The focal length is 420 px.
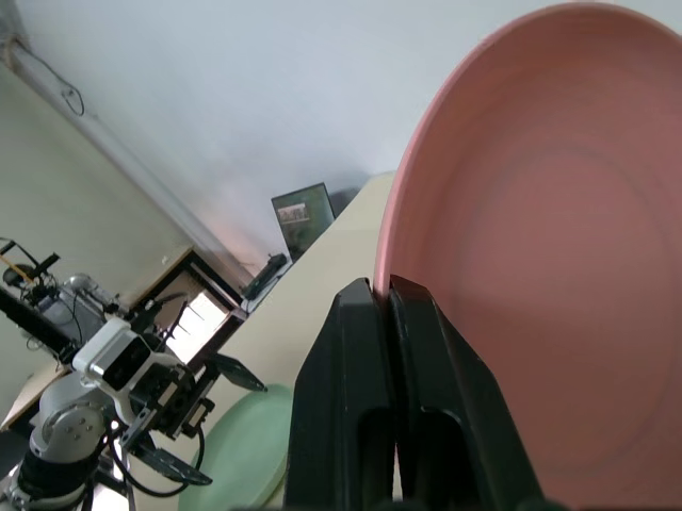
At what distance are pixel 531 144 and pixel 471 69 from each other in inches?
1.89

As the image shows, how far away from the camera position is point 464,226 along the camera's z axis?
4.85 inches

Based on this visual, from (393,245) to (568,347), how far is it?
81 mm

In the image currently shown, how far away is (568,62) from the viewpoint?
130 mm

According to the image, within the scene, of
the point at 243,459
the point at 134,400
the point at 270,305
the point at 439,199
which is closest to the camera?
the point at 439,199

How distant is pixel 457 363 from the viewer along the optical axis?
0.224ft

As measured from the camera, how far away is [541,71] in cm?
12.6

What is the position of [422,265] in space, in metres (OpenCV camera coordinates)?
(0.023, 0.002, 0.113)

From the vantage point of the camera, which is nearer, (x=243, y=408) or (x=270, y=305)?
(x=243, y=408)

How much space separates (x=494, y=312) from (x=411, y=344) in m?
0.06

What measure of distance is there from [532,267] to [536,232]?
0.01 metres

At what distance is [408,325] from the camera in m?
0.07

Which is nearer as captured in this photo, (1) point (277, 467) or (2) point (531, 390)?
(2) point (531, 390)

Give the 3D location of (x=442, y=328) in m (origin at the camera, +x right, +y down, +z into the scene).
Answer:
(0.019, 0.013, 0.073)

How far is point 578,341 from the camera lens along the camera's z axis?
0.13m

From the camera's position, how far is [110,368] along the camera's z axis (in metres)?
0.36

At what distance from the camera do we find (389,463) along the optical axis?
0.213ft

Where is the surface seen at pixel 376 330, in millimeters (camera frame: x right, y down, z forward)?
(7, 13, 74)

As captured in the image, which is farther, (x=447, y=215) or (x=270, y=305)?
(x=270, y=305)

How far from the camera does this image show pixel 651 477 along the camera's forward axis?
0.420ft

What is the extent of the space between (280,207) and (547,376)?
3.647 ft

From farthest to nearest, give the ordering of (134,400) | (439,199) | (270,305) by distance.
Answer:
1. (270,305)
2. (134,400)
3. (439,199)

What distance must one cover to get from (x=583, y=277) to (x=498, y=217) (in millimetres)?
39
